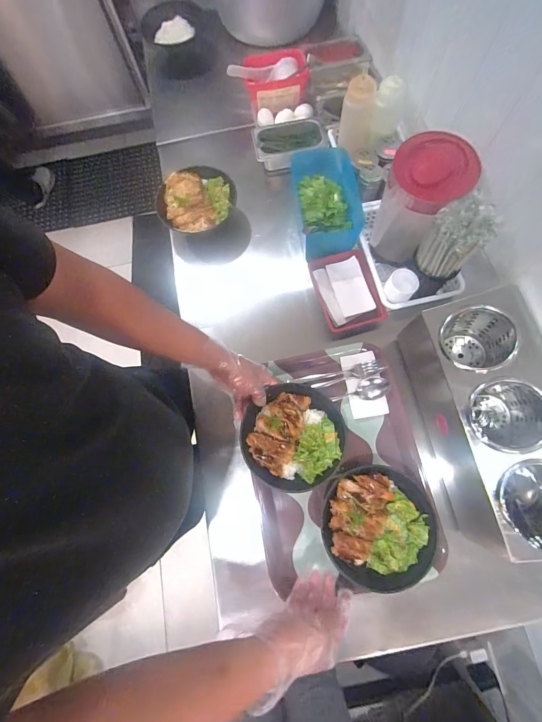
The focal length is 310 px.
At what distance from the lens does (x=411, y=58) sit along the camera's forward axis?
2.617 feet

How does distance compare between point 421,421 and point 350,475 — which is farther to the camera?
point 421,421

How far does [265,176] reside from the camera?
0.82m

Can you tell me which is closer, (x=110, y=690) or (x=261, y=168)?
(x=110, y=690)

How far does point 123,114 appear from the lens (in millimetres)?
1728

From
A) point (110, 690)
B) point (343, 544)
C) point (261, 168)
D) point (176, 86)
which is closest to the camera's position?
point (110, 690)

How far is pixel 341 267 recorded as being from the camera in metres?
0.69

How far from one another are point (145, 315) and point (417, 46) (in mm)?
963

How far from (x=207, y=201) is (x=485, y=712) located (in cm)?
153.5

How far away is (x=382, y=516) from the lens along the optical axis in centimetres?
51.0

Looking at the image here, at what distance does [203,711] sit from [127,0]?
7.247ft

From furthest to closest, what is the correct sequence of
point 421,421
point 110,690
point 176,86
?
point 176,86 → point 421,421 → point 110,690

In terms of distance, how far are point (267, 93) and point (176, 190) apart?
369 mm

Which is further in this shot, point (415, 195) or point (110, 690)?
point (415, 195)

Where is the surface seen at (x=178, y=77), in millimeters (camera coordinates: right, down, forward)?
(-284, -867, 952)

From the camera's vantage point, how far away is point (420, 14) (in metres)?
0.73

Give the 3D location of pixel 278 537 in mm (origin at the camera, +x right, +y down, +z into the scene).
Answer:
(15, 328, 577)

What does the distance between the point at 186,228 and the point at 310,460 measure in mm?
548

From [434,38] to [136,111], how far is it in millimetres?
1606

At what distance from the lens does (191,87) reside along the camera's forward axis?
0.95 m

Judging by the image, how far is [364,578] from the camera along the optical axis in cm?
48.6

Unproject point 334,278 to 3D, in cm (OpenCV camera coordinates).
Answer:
(14.0, -18.3, 68.7)

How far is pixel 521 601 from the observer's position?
1.712ft
